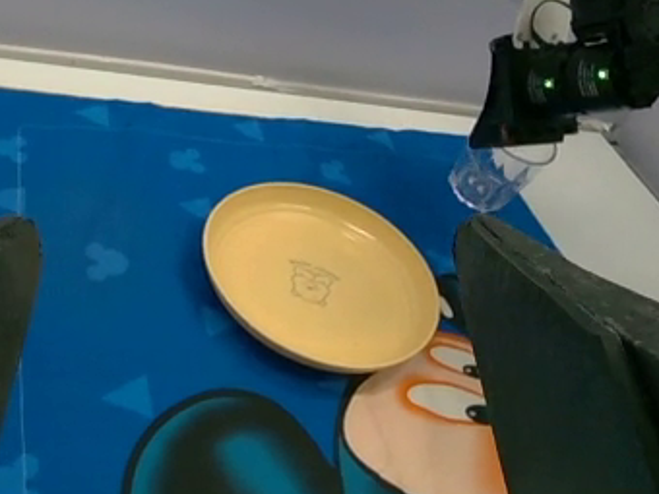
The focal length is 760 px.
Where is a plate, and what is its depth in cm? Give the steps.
Position in the image: (307, 266)
Endpoints: (213, 211), (425, 343)
Size in the image = sqrt((425 - 213)^2 + (343 - 211)^2) = 250 px
Actual size ≈ 19.6 cm
Distance from the camera = focal length * actual size / size in the image = 760 * 19.6 / 250 = 59.6 cm
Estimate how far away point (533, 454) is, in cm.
10.9
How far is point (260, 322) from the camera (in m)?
0.561
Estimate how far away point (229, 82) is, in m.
0.822
